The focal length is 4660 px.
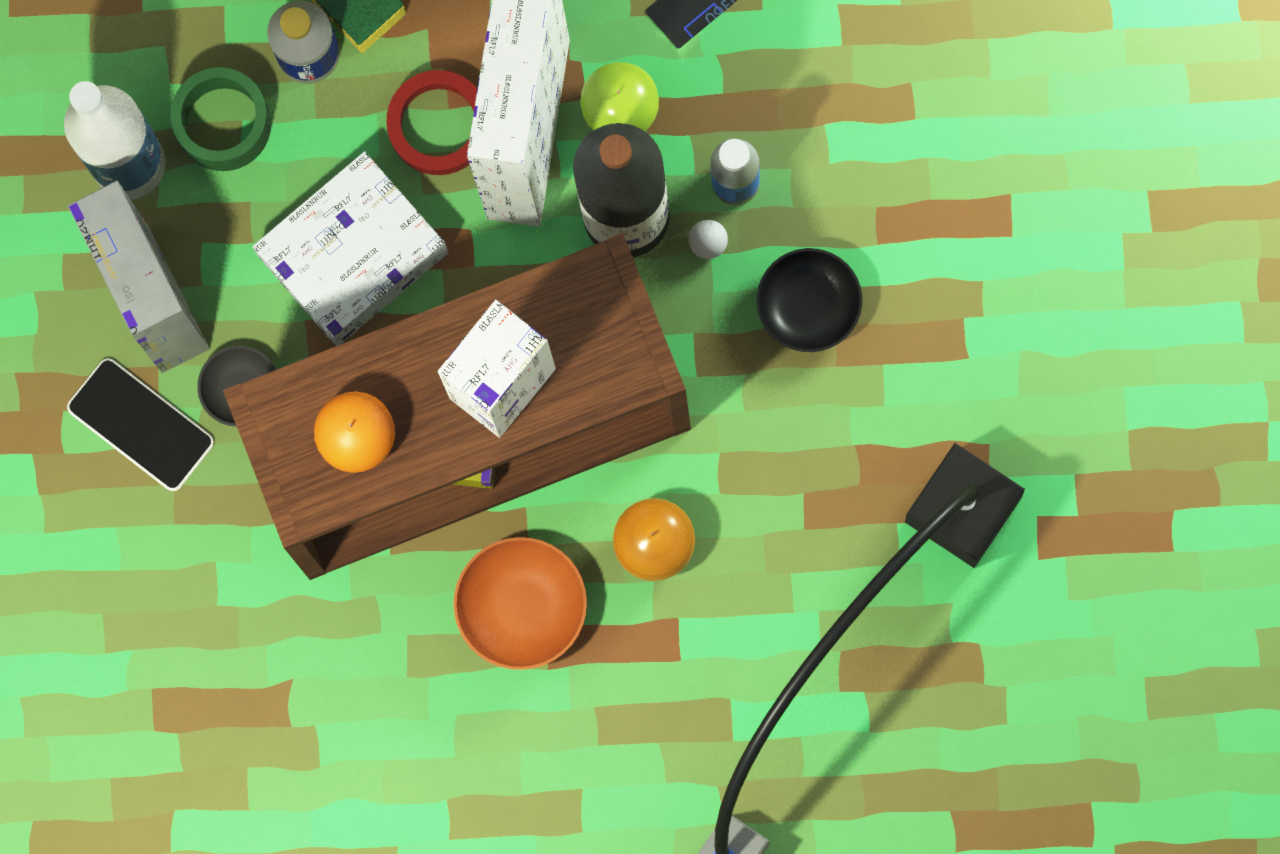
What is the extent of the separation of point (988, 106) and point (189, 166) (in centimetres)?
82.0

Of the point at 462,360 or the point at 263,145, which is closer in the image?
the point at 462,360

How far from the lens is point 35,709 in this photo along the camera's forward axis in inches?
184.68

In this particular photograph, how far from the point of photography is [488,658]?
4643 mm

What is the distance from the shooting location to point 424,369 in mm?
4479

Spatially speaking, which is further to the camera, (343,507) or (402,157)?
(402,157)

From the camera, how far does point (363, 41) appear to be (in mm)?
4749

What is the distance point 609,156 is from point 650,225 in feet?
0.65

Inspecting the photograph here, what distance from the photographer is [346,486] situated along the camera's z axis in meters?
4.46

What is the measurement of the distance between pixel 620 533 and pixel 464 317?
30.0 cm

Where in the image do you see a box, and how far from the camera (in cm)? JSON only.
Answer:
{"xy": [350, 249], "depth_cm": 469.8}

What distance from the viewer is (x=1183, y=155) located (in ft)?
15.56

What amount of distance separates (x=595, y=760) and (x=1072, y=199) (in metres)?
0.75

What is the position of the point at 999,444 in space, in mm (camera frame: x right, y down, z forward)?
(363, 18, 4702)

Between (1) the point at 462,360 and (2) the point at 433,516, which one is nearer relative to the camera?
(1) the point at 462,360

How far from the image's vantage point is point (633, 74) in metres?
4.71

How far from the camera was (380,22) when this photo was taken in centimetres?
474.9

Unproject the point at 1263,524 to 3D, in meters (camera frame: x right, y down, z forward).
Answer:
(0.626, 0.098, 4.681)
